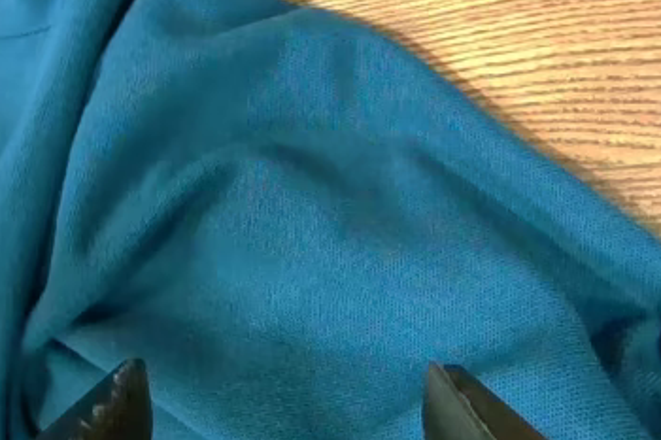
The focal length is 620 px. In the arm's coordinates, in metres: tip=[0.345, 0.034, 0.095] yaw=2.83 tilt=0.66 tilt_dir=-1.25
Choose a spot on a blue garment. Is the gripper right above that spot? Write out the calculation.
Blue garment: at (121, 165)
Spot straight below the gripper: (428, 315)
Gap right in the picture ~ -0.095 m
Gap up in the picture ~ 0.044 m
Picture right, in the arm's axes = (cos(yaw), sin(yaw)) = (cos(2.83), sin(2.83)) = (-0.952, 0.307)
Picture up, in the arm's axes = (-sin(yaw), cos(yaw)) = (-0.307, -0.952)
Move = gap right * picture right + gap up * picture up = -0.095 * (-0.952, 0.307) + 0.044 * (-0.307, -0.952) = (0.077, -0.071) m
Target = tip + move = (0.345, 0.034) + (0.077, -0.071) = (0.422, -0.037) m
Distance to move = sqrt(0.077**2 + (-0.071)**2) = 0.105 m
Lined up (within 0.02 m)? 0.105 >= 0.02, so no
